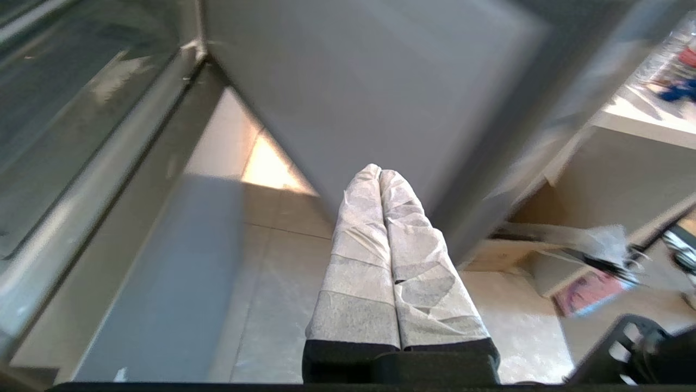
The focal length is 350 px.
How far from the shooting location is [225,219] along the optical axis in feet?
2.689

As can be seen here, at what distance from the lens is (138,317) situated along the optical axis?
1.410 ft

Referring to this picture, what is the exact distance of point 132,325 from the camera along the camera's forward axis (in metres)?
0.415

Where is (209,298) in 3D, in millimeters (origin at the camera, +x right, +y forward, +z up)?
(-308, 783, -218)

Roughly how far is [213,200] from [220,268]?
0.226m

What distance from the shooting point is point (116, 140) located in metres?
0.463

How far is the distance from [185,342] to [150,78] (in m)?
0.464

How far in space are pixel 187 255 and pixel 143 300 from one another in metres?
0.147

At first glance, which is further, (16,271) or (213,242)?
(213,242)

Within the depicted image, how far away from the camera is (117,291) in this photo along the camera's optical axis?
0.393 metres

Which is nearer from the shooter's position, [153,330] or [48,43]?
[48,43]

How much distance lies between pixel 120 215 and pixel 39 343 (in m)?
0.163

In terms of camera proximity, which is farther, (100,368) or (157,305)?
(157,305)

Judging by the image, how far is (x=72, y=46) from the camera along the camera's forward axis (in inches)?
14.57

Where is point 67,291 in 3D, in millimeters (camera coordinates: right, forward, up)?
(-301, 378, -98)

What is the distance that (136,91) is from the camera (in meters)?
0.502

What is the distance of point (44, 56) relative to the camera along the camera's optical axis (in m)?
0.334

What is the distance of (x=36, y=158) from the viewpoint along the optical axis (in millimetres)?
339

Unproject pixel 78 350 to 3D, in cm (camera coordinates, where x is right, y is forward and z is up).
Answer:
(-26.5, 34.6, -14.8)

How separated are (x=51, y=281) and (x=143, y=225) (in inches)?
4.47

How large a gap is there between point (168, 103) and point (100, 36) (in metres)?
0.171

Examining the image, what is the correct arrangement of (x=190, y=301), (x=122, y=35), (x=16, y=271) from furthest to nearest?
(x=190, y=301) > (x=122, y=35) > (x=16, y=271)

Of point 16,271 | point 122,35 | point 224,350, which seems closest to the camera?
point 16,271
